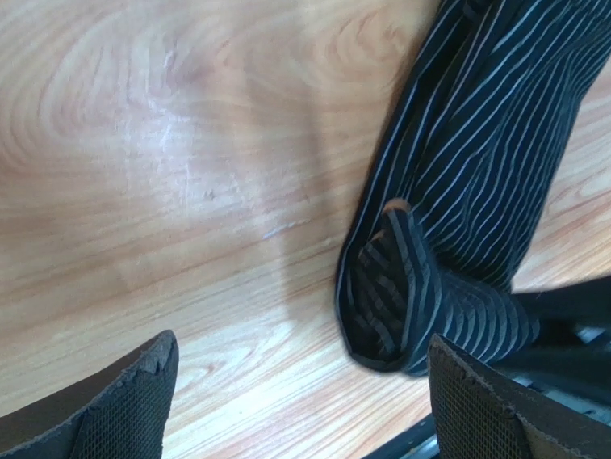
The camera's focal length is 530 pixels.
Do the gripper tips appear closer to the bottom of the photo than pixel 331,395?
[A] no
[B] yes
A
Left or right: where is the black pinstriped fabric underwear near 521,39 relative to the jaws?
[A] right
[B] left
A
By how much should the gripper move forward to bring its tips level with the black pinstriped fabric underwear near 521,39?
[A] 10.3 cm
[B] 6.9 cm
A
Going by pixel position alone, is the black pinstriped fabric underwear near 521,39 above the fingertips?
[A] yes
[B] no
A
